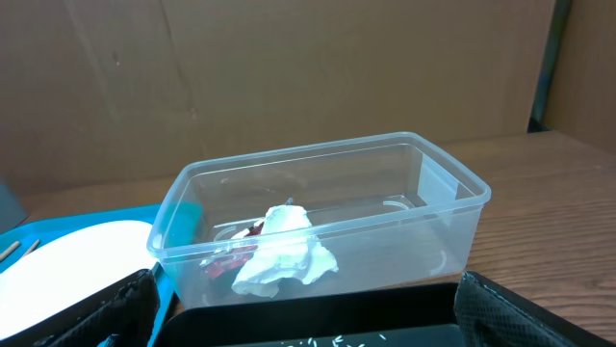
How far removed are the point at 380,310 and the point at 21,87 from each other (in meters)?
0.68

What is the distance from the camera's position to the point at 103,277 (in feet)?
1.19

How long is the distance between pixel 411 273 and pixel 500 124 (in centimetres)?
47.3

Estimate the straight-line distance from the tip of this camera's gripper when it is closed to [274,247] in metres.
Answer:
0.18

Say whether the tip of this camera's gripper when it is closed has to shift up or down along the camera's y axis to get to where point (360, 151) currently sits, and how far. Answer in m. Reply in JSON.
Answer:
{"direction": "up", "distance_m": 0.063}

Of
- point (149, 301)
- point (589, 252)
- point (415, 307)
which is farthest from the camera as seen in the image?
point (589, 252)

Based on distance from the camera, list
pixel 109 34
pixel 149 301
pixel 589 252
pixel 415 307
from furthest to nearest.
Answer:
1. pixel 109 34
2. pixel 589 252
3. pixel 415 307
4. pixel 149 301

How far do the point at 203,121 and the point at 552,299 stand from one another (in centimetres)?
56.0

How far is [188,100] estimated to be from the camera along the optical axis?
56.7 centimetres

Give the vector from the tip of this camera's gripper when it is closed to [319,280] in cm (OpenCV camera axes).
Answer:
(1.4, 7.2, 21.2)

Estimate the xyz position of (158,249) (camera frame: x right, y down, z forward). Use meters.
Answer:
(-0.123, 0.064, 0.261)

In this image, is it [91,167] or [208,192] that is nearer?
[208,192]

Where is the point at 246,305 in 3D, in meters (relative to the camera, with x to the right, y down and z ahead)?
(-0.050, 0.114, 0.267)

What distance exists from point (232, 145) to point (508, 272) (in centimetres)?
48.4

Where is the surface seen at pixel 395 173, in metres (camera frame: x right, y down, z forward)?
(0.130, 0.003, 0.451)

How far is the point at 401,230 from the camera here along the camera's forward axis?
282 mm

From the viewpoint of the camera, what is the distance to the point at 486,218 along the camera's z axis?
40.6 cm

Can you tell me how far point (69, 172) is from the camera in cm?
61.3

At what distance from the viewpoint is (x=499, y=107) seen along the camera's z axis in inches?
24.26

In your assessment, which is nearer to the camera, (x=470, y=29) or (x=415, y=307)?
(x=415, y=307)

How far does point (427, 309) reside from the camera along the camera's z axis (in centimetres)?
27.0

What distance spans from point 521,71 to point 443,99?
15.4 cm

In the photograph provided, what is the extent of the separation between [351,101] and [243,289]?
16.15 inches

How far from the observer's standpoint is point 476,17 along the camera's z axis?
541 mm

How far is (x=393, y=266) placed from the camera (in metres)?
0.31

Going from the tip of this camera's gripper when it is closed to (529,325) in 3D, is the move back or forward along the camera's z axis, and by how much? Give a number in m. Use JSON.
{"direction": "back", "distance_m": 0.030}

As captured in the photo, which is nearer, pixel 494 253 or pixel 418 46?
pixel 494 253
